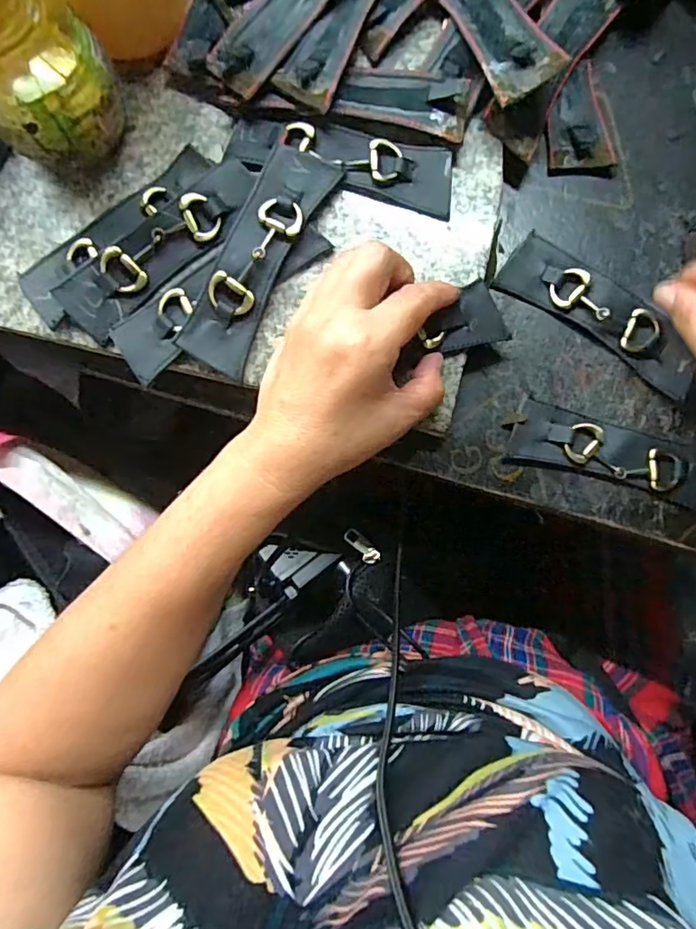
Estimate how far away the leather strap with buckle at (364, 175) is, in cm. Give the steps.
Opposite edges: (233, 128), (451, 186)
Actual size: about 13.1 cm
Size in the image = sqrt((451 - 233)^2 + (186 - 128)^2) = 226 px
Focal length: about 540 px
Distance = focal length * actual size / size in the image = 540 * 13.1 / 226 = 31.3 cm
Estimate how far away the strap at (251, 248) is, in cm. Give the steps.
Opposite edges: (311, 152), (204, 365)
Actual size: about 13.6 cm
Size in the image = sqrt((311 - 204)^2 + (365 - 152)^2) = 238 px
Distance = focal length * actual size / size in the image = 540 * 13.6 / 238 = 30.9 cm
